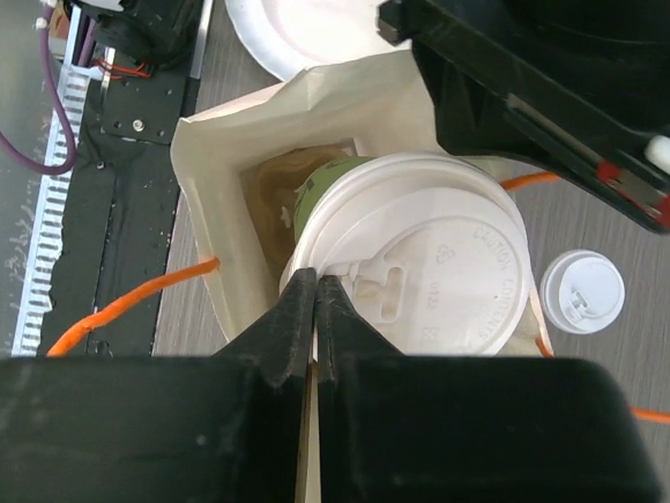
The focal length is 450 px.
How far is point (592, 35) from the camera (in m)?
0.099
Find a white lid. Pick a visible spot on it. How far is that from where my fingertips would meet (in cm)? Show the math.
Where the fingertips would meet: at (315, 284), depth ~ 14.9 cm
White lid: at (582, 288), depth ~ 46.9 cm
Forward = object depth - fingertip depth = 46.9 - 14.9 = 32.0 cm
Right of the fingertips ~ 27.3 cm
Down from the fingertips ~ 4.3 cm
Straight-line distance = sqrt(forward**2 + right**2 + down**2) = sqrt(32.0**2 + 27.3**2 + 4.3**2) = 42.3 cm
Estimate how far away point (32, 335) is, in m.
0.430
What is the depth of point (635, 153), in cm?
9.4
